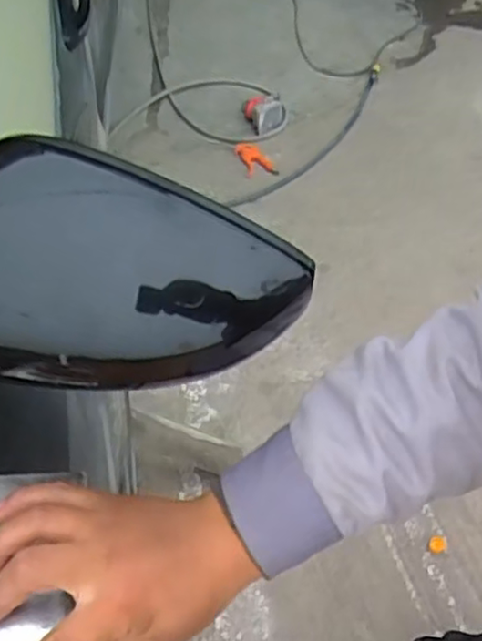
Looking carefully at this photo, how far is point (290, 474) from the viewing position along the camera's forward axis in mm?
400

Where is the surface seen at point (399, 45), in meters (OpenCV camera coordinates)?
(0.522, -0.904, 2.186)

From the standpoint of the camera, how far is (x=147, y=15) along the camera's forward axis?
239.9 centimetres

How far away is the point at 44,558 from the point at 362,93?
6.534 feet

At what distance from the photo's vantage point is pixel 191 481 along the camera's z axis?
133.7 centimetres

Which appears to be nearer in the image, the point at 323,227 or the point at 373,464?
the point at 373,464

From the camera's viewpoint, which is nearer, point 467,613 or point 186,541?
point 186,541

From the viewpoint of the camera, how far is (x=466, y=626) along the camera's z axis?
3.986 feet

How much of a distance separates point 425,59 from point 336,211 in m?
0.751

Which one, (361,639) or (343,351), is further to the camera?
(343,351)

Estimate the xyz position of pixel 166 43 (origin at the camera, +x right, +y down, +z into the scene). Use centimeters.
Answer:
(-25.0, -93.3, 227.0)

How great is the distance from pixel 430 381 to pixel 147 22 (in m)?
2.345

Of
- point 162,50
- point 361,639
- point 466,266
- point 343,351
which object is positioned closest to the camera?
point 361,639

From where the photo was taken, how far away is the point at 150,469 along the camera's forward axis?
4.354ft

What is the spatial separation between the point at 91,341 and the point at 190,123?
1.764 metres

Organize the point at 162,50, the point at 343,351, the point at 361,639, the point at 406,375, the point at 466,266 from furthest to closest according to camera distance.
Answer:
the point at 162,50 → the point at 466,266 → the point at 343,351 → the point at 361,639 → the point at 406,375

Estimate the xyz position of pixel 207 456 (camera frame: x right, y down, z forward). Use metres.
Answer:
(-0.067, 0.274, 1.331)

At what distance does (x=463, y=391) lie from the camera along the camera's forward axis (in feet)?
1.237

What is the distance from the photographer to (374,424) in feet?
1.284

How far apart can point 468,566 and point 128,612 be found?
107.8cm

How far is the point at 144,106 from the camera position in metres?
2.047

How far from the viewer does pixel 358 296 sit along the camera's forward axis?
5.405 feet

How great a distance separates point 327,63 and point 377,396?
1972mm
